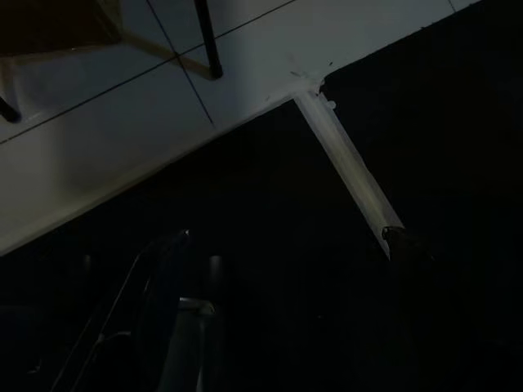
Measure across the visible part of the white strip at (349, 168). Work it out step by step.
True span: about 5.8 cm
Edges: (339, 175), (362, 161)
Span in pixels = sqrt((362 - 339)^2 + (175 - 161)^2) = 27 px
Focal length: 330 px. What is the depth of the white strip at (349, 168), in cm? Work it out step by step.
Depth = focal length * true span / span in pixels = 330 * 5.8 / 27 = 70.9 cm
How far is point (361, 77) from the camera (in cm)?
71.6
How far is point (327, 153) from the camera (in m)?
0.70
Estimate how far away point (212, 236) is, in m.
0.68
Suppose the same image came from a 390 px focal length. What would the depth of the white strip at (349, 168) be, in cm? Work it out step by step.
Depth = focal length * true span / span in pixels = 390 * 5.8 / 27 = 83.8 cm
